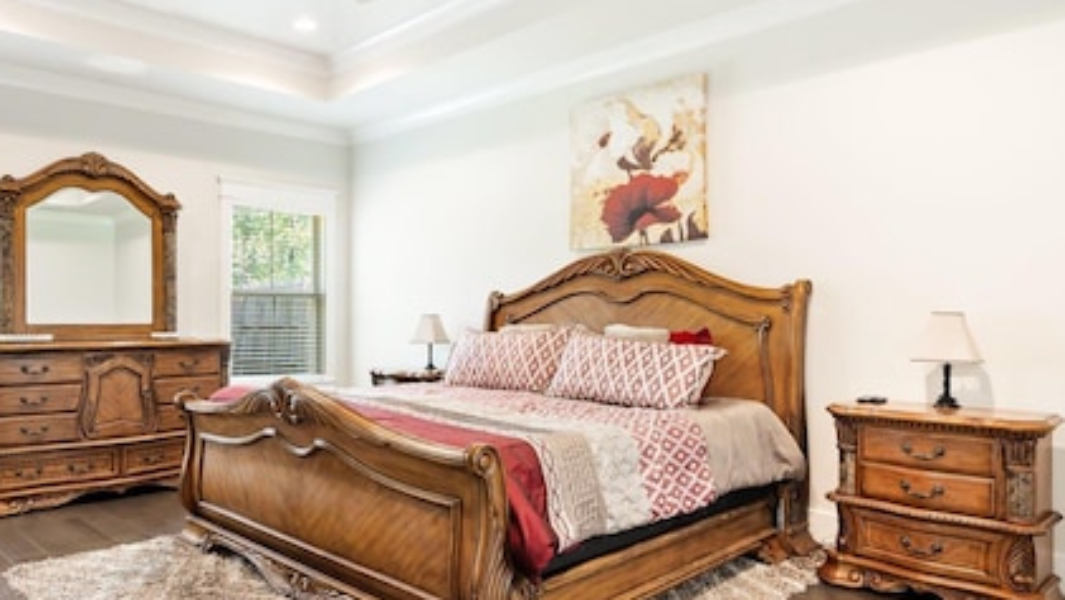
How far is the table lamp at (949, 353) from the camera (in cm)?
313.3
